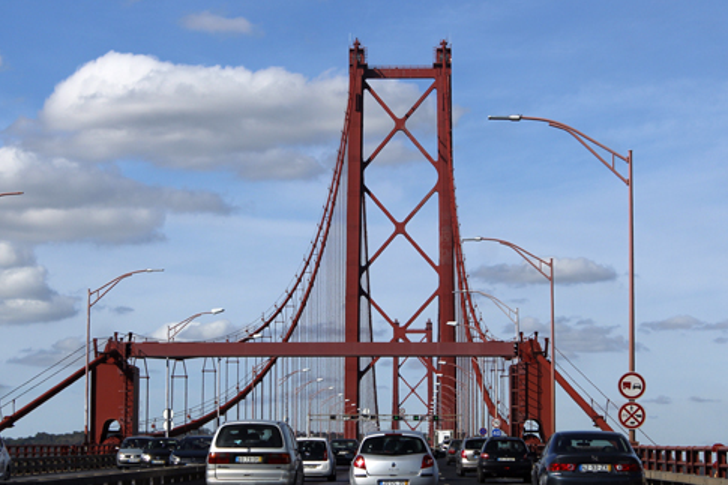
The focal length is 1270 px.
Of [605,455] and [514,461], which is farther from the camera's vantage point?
[514,461]

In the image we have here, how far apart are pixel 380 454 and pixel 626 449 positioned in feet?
16.2

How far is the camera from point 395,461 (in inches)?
919

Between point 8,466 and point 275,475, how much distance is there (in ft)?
32.6

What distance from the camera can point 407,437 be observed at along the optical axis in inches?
947

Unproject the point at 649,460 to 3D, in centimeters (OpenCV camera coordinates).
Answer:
(730, 557, 3236)

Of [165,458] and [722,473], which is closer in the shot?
[722,473]

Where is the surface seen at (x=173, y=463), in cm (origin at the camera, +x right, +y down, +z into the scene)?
(-609, 705, 4037)

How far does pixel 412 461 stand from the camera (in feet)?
76.9

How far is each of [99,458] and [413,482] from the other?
127 feet

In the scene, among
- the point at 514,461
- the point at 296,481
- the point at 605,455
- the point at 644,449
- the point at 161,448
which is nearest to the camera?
the point at 605,455

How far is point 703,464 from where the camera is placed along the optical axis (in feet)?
79.3

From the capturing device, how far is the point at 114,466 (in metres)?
60.7

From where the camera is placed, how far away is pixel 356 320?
249 feet

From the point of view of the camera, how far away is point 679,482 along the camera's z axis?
78.3 ft

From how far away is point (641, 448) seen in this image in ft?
107

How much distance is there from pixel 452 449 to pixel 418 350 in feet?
29.2

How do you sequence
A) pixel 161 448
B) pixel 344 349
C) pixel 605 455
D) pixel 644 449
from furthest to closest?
pixel 344 349 → pixel 161 448 → pixel 644 449 → pixel 605 455

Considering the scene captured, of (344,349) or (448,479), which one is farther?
(344,349)

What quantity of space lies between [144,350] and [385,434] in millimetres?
56413

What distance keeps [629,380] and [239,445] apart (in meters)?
9.12

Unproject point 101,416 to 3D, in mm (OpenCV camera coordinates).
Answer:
(-15984, 10599, 76895)

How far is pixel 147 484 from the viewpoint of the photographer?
25306 millimetres
